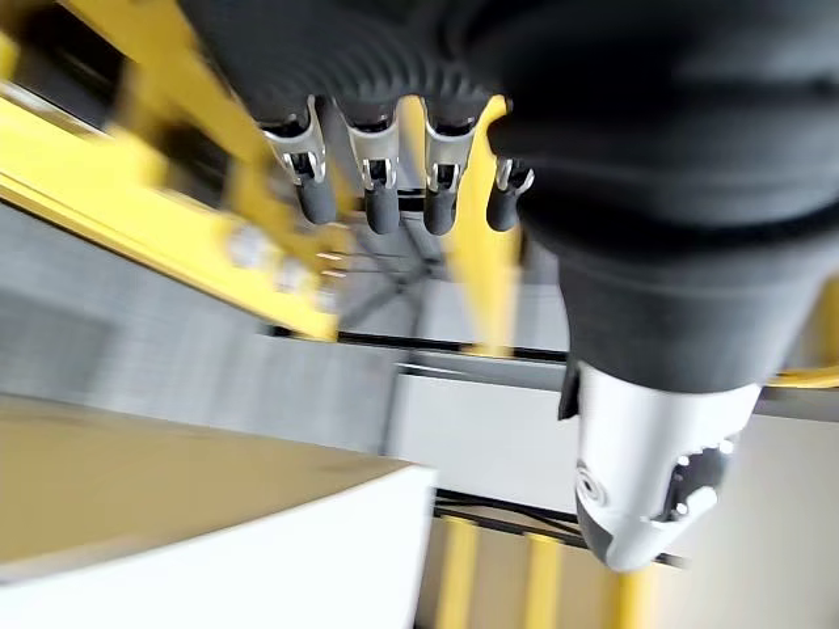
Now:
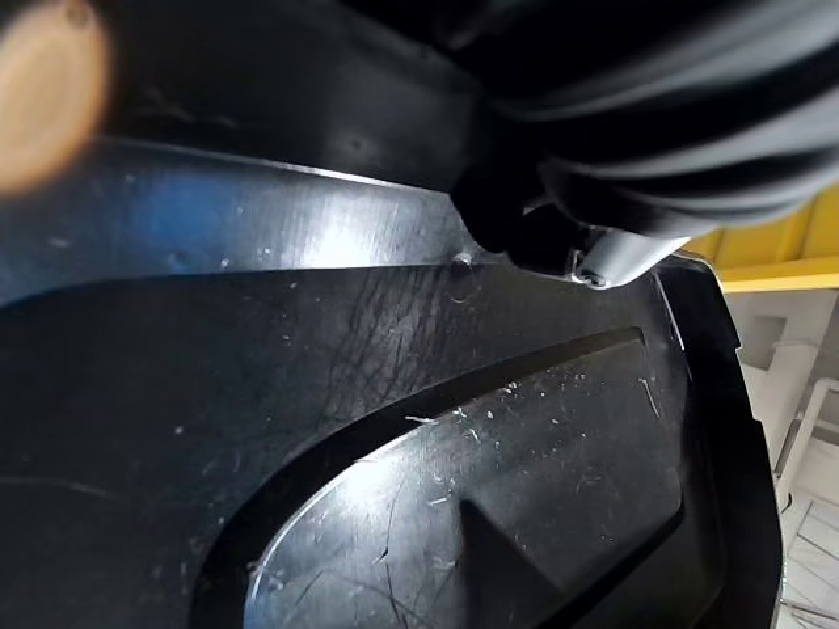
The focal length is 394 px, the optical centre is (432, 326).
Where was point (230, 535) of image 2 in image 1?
out of view
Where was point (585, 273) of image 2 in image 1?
moved
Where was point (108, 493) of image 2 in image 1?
out of view
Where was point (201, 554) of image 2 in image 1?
out of view
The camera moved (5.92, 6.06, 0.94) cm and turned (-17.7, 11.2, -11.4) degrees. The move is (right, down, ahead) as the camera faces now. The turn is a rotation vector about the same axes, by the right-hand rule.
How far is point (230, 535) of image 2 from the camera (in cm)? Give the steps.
Match in image 1: out of view, so can't triangulate
Depth ≈ 7.4 cm
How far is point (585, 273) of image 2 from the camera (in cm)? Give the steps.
Match in image 1: it moved, so can't triangulate
Depth ≈ 9.0 cm
